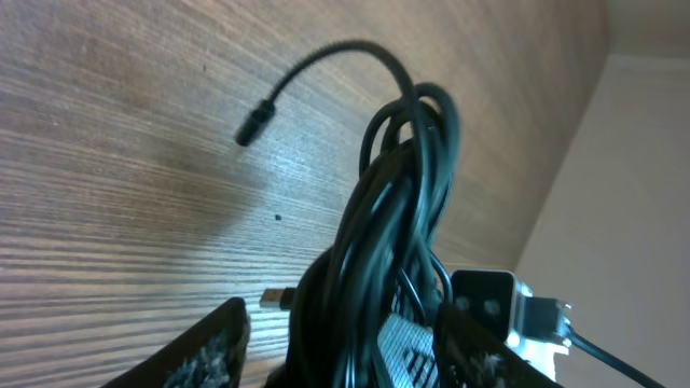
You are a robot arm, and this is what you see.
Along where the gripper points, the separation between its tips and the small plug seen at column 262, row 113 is 145 mm.
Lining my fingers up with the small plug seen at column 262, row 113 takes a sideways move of 51 mm to the left.
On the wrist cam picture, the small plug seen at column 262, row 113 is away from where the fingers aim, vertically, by 22 mm up.
